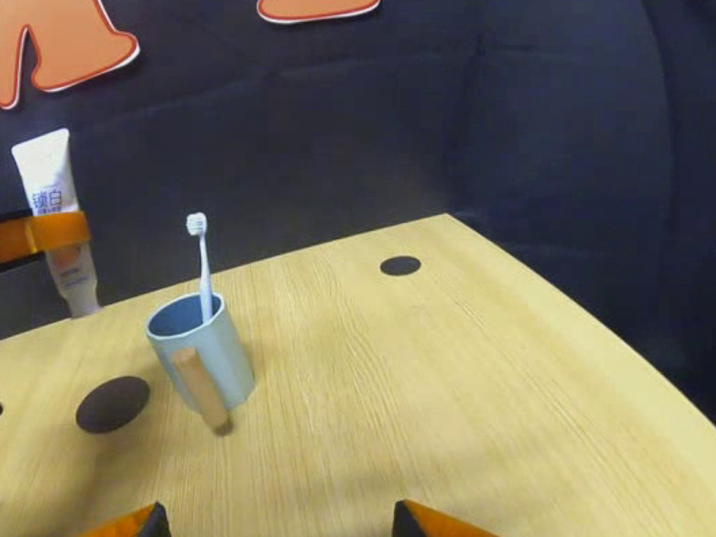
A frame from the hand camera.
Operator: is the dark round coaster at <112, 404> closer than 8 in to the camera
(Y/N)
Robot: N
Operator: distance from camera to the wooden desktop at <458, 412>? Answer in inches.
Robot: Approximately 12.5 in
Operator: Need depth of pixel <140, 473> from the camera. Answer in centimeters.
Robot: Approximately 29.0 cm
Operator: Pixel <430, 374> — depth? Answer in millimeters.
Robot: Approximately 365 mm
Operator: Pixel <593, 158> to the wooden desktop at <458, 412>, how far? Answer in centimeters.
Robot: Approximately 57.3 cm
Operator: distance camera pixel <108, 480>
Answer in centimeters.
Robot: Approximately 28.3 cm
